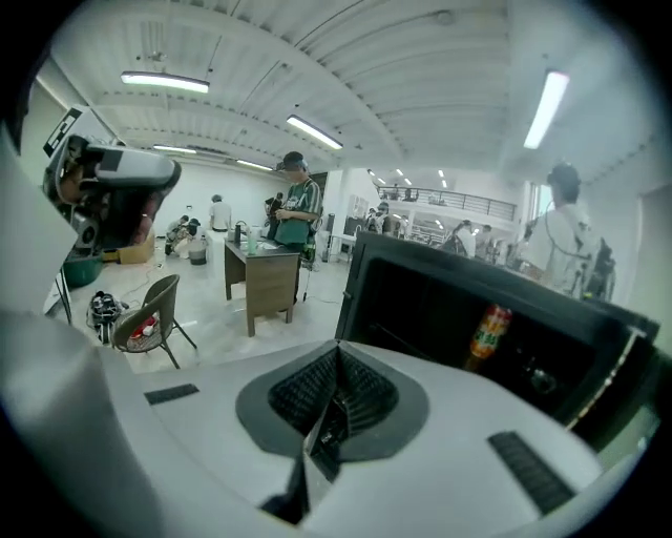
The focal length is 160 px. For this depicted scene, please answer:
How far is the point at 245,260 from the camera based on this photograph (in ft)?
3.457

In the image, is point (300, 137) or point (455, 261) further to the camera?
point (300, 137)

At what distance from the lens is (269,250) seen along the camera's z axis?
50.52 inches

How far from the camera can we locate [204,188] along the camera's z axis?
3.750 m

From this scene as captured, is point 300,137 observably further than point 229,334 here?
Yes

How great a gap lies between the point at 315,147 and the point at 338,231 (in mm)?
2149

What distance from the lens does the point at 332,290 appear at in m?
2.538

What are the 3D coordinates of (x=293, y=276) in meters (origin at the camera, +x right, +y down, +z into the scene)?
(-0.410, 0.103, 1.410)

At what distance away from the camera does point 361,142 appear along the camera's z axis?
2.703 m

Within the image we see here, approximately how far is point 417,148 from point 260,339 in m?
3.820

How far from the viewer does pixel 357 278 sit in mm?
253

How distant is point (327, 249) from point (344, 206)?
1.190m

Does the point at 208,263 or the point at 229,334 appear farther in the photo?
the point at 208,263

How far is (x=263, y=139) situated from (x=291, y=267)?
12.115 ft

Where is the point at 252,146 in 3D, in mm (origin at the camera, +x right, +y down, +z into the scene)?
(-2299, -3191, 3338)

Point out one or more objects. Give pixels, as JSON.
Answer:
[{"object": "orange bottle", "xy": [488, 330]}]

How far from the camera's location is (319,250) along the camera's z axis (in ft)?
13.268

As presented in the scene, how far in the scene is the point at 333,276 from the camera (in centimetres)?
317.8
